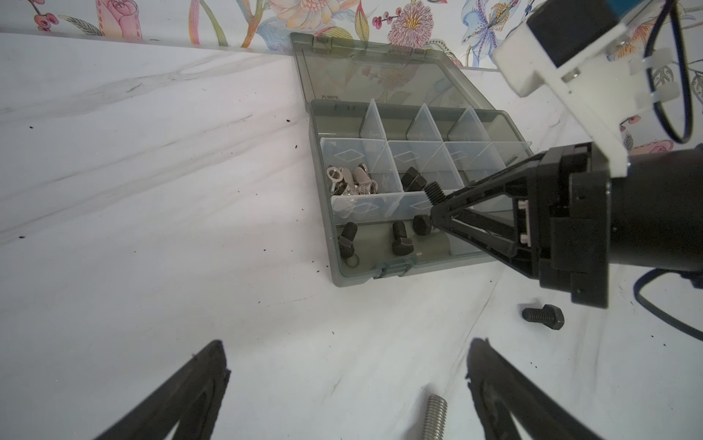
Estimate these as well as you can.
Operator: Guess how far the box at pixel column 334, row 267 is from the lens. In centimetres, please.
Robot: 21.4 cm.
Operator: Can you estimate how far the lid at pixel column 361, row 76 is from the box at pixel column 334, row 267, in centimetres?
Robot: Around 32.2 cm, point to point.
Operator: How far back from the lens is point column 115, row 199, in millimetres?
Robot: About 233 mm from the camera.
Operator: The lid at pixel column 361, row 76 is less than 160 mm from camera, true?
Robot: No
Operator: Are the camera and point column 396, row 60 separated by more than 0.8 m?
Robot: No
